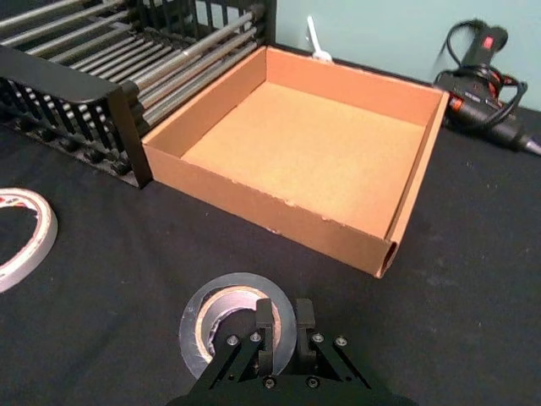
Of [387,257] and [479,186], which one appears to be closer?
[387,257]

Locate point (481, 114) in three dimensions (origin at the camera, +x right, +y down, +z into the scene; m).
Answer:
(0.196, -0.087, 0.309)

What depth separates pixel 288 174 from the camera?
28.7cm

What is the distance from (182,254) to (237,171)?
9.2 centimetres

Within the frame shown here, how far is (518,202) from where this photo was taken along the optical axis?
26.9 cm

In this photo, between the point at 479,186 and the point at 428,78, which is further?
the point at 428,78

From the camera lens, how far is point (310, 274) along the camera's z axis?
0.224m

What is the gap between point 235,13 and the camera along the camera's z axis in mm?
496

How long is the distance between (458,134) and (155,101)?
0.286 meters

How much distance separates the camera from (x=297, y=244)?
0.788ft

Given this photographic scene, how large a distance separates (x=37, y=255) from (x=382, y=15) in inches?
16.77

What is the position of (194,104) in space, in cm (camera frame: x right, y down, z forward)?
(-6.9, -9.2, 29.4)

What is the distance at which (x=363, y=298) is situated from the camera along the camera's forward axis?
0.213m

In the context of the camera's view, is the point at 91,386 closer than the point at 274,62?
Yes

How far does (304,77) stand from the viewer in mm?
370

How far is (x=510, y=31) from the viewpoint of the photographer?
341 mm

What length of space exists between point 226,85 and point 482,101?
24.4 centimetres
